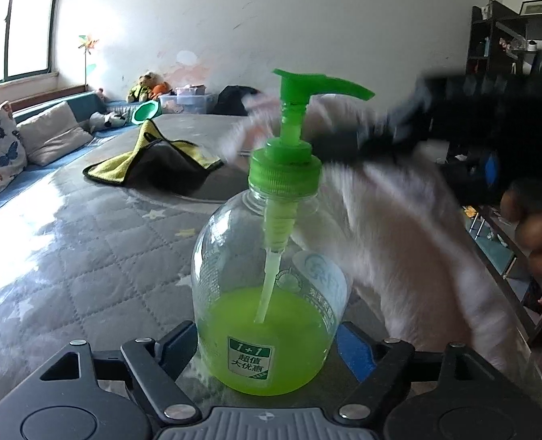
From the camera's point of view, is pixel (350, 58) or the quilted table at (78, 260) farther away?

Seen from the camera, of the quilted table at (78, 260) and pixel (350, 58) the further one is pixel (350, 58).

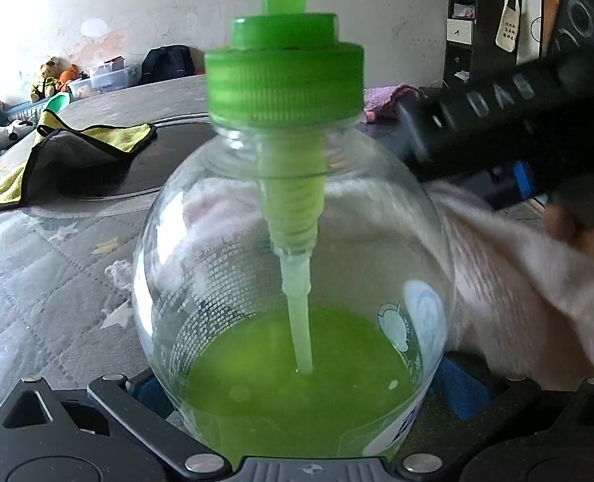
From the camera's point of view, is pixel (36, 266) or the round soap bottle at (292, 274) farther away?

Seen from the camera, of the round soap bottle at (292, 274) and pixel (36, 266) the further one is pixel (36, 266).

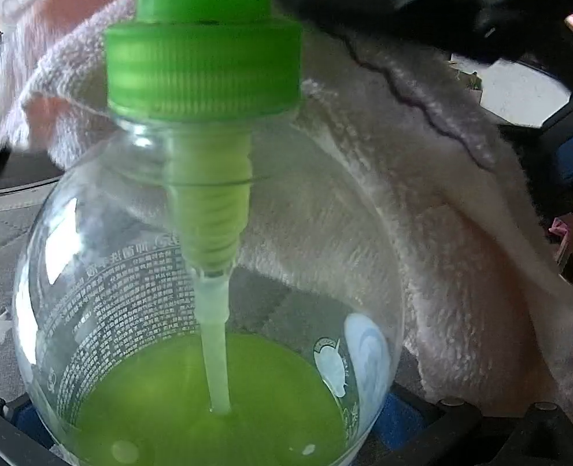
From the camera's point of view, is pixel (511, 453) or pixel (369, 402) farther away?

Seen from the camera, of pixel (369, 402) and pixel (511, 453) the further one is pixel (369, 402).

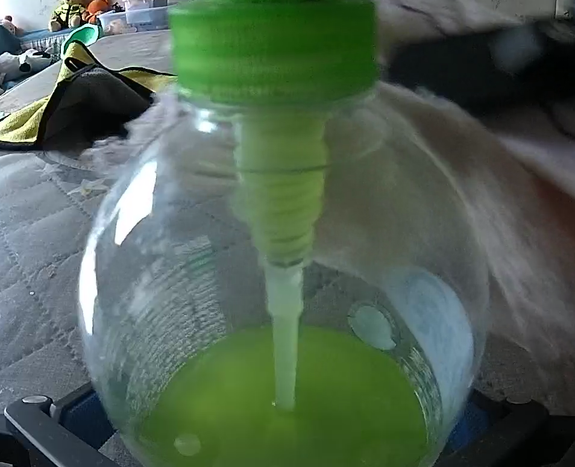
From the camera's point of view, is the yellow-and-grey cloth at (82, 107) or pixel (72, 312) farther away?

Seen from the camera, of pixel (72, 312) and the yellow-and-grey cloth at (82, 107) the further one is the yellow-and-grey cloth at (82, 107).

